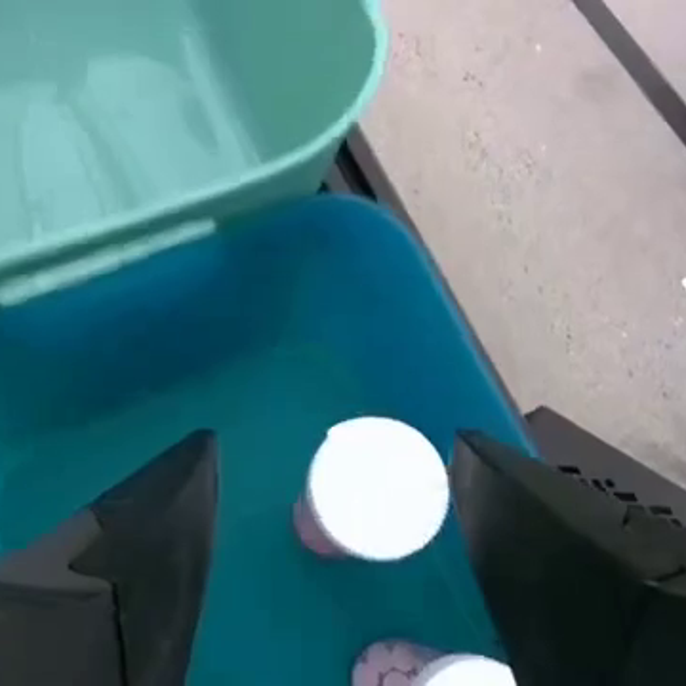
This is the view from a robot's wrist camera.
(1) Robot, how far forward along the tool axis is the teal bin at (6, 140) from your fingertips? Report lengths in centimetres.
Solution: 12.3 centimetres
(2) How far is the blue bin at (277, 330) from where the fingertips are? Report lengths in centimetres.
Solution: 7.4 centimetres
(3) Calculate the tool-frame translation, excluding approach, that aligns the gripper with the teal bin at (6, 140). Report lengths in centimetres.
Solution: left 10.1 centimetres, up 4.8 centimetres
